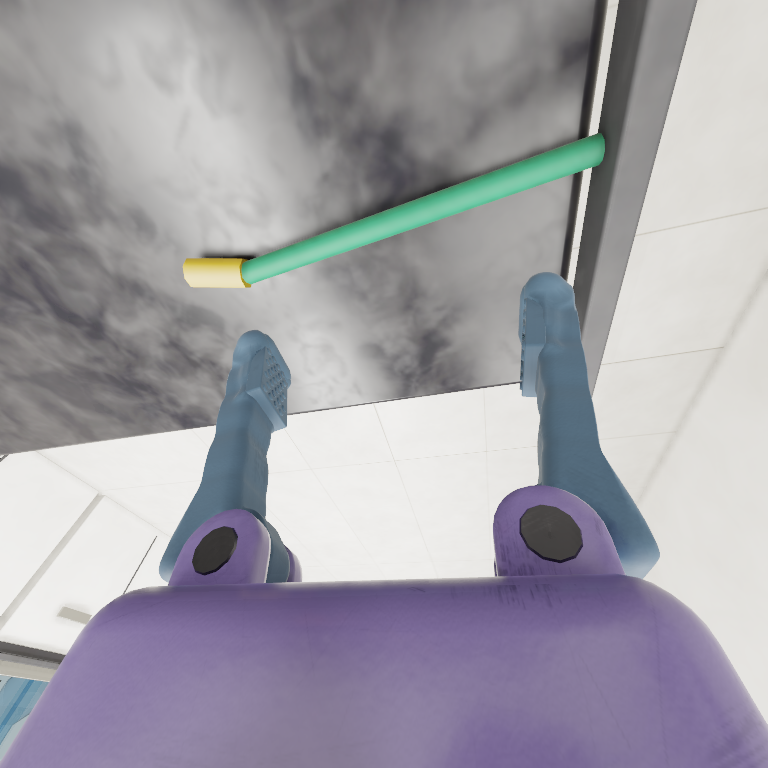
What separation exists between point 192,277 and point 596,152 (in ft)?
0.886

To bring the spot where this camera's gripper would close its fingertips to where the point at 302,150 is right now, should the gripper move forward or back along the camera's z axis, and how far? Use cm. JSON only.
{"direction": "forward", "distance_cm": 6.0}

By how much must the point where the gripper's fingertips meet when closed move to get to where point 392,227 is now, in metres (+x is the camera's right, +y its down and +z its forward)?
(0.002, -0.080, 0.071)

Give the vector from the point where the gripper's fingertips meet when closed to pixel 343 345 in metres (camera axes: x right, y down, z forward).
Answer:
(-0.041, -0.013, 0.156)

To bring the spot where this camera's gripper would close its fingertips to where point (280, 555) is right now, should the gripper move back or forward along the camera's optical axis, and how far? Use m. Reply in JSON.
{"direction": "back", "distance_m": 0.062}

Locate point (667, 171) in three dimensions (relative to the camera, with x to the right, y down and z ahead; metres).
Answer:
(0.905, -0.678, 1.000)

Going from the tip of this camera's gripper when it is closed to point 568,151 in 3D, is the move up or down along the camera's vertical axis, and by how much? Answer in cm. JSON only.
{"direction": "up", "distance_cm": 11.0}

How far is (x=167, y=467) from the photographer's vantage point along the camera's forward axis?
2.288 metres

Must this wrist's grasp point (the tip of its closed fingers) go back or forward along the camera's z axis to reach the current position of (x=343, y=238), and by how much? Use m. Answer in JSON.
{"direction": "forward", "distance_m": 0.077}

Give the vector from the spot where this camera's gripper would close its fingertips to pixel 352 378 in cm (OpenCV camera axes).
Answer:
(-3.5, 1.7, 18.2)

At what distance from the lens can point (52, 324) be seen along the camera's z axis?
28.9 centimetres

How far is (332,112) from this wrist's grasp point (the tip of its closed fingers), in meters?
0.147

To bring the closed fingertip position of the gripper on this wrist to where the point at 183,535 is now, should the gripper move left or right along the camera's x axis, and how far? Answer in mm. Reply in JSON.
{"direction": "left", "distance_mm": 49}

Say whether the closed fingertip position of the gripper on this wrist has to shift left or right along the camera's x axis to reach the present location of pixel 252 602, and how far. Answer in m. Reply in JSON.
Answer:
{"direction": "left", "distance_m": 0.022}

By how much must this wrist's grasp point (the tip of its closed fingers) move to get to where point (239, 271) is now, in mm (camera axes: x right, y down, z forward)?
(-108, -59, 93)

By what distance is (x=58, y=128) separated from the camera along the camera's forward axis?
0.632ft

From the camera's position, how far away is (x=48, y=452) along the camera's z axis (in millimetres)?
2229

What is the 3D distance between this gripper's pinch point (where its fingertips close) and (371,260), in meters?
0.126
